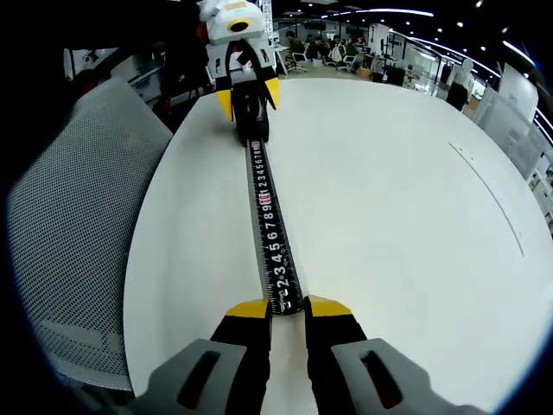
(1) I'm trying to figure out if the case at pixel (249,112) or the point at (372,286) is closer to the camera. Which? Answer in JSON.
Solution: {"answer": "point at (372,286)"}
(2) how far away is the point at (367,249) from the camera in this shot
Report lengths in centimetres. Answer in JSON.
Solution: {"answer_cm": 14.5}
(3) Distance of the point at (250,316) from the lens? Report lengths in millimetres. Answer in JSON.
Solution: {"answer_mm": 81}
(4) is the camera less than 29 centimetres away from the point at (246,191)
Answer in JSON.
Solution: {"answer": true}
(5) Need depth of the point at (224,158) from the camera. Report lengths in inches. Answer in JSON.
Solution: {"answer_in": 9.3}
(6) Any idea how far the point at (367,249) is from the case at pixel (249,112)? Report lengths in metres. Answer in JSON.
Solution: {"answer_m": 0.215}
